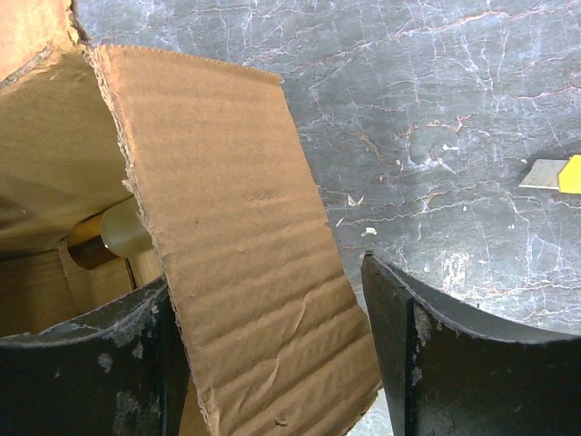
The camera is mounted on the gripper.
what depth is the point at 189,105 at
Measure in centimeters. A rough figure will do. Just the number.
11

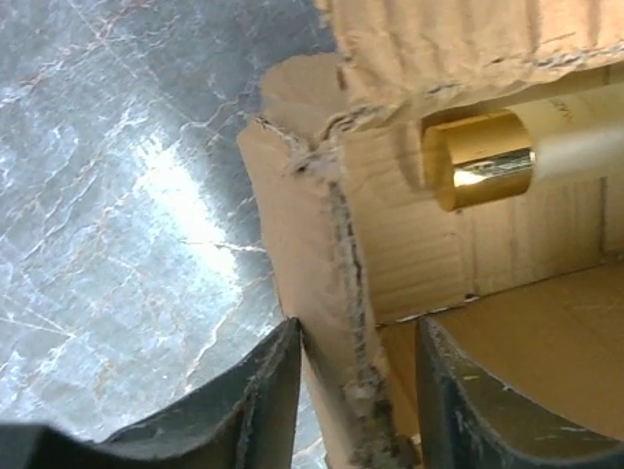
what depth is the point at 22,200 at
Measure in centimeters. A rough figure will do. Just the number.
26

